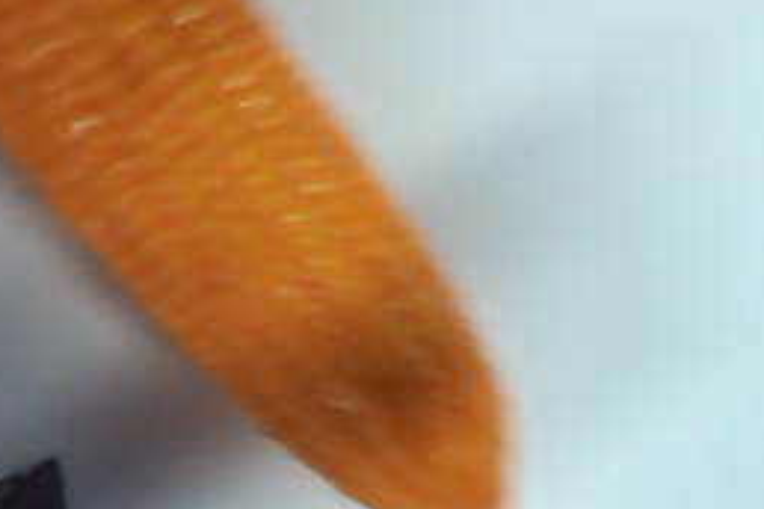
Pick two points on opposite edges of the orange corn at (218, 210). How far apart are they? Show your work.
Real size ≈ 4.1 cm
Edge pixels: (122, 280), (336, 127)
Size in pixels = √((336 - 122)² + (280 - 127)²) = 263 px
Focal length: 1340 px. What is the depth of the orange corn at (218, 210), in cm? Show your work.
Depth = focal length · real size / size in pixels = 1340 · 4.1 / 263 = 20.9 cm
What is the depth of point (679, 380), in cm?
28.0
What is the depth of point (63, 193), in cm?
20.0
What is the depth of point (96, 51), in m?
0.201
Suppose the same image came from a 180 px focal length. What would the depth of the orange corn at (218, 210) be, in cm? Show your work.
Depth = focal length · real size / size in pixels = 180 · 4.1 / 263 = 2.8 cm
